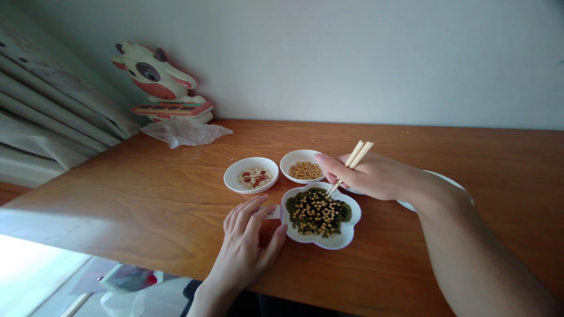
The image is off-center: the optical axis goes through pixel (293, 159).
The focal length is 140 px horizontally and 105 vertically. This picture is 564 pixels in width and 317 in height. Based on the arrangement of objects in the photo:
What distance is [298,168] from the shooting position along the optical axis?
0.354 metres

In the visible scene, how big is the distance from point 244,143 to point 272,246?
38.4 centimetres

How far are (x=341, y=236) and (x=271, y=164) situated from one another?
23.2cm

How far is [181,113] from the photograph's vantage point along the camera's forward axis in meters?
0.476

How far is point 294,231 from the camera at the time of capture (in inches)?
9.83

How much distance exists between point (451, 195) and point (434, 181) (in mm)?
19

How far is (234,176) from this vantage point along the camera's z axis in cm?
31.8

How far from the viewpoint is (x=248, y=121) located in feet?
1.824

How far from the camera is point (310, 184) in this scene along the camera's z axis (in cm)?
29.3

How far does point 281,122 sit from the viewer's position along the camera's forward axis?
54.6 centimetres

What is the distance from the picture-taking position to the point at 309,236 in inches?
9.57

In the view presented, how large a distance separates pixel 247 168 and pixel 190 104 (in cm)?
42.7

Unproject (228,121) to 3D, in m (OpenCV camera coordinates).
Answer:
(-0.265, -0.205, 0.561)

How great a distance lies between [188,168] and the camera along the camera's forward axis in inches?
15.21

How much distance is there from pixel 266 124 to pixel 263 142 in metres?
0.127

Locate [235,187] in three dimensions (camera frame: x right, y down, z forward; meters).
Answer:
(-0.127, 0.083, 0.306)

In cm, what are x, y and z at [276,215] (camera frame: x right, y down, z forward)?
(-2.9, 13.5, 24.6)
